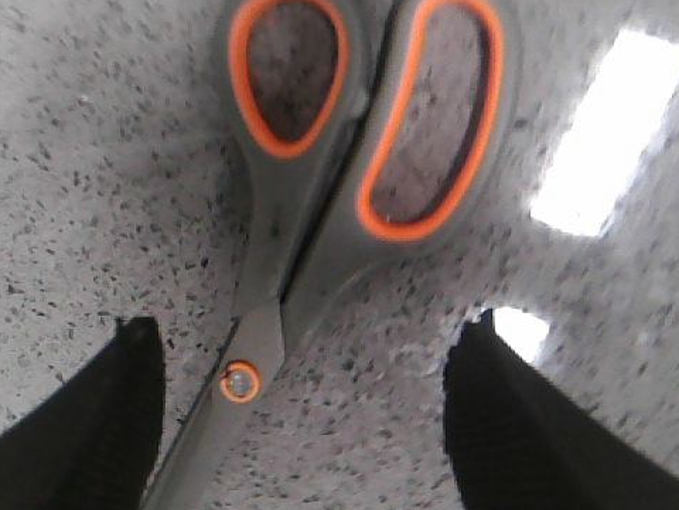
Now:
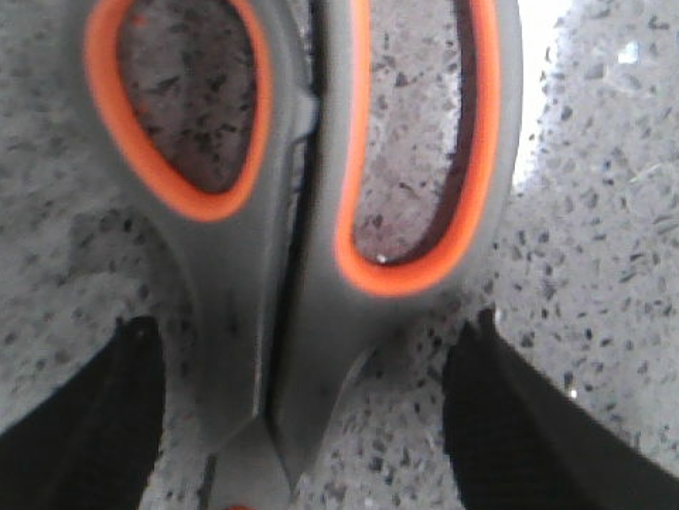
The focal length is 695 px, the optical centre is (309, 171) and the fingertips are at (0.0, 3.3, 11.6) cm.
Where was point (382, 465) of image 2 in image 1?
[352, 367]
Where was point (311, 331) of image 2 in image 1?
[325, 249]
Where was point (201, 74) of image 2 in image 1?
[300, 63]
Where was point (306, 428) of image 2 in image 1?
[305, 316]
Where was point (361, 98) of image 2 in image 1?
[401, 100]
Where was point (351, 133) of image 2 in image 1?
[388, 123]
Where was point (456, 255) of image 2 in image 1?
[436, 223]
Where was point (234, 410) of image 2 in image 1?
[261, 288]
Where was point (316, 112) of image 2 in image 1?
[368, 105]
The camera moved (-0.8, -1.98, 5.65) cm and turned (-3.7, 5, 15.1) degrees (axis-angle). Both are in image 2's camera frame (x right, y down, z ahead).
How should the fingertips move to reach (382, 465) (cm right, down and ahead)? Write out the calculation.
Match in image 1: (352, 367)
Lens distortion: small
Corrected for the turn = (352, 367) rotated by (3.7, -5, -15.1) degrees = (335, 309)
Disparity in y = 309 - 465 = -156 px
Pixels from centre = 309 - 171 = 138 px
Depth = (focal length * move down - pixels from centre * move ahead) / disparity = (695 * (-1.98) - 138 * 5.65) / (-156) = (-1376.1 - 779.7) / (-156) = -2155.8 / (-156) = 13.8 cm
Right of the camera = (x - centre x) * depth / focal length = (382 - 309) * 13.8 / 695 = 1.4 cm
Down from the camera = (y - centre y) * depth / focal length = (465 - 171) * 13.8 / 695 = 5.8 cm
Offset = (right, down, depth) - fingertips = (1.4, 5.8, 13.8) - (0.0, 3.3, 11.6) = (1.4, 2.5, 2.2) cm
Between the fingers? no
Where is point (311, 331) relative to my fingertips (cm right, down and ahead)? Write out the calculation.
Match in image 1: (325, 249)
Lens distortion: small
Corrected for the turn = (325, 249) rotated by (3.7, -5, -15.1) degrees = (279, 205)
Disparity in y = 205 - 331 = -126 px
Pixels from centre = 205 - 171 = 34 px
Depth = (focal length * move down - pixels from centre * move ahead) / disparity = (695 * (-1.98) - 34 * 5.65) / (-126) = (-1376.1 - 192.1) / (-126) = -1568.2 / (-126) = 12.4 cm
Right of the camera = (x - centre x) * depth / focal length = (311 - 309) * 12.4 / 695 = 0.0 cm
Down from the camera = (y - centre y) * depth / focal length = (331 - 171) * 12.4 / 695 = 2.9 cm
Offset = (right, down, depth) - fingertips = (0.0, 2.9, 12.4) - (0.0, 3.3, 11.6) = (0.0, -0.4, 0.8) cm
Between the fingers? maybe
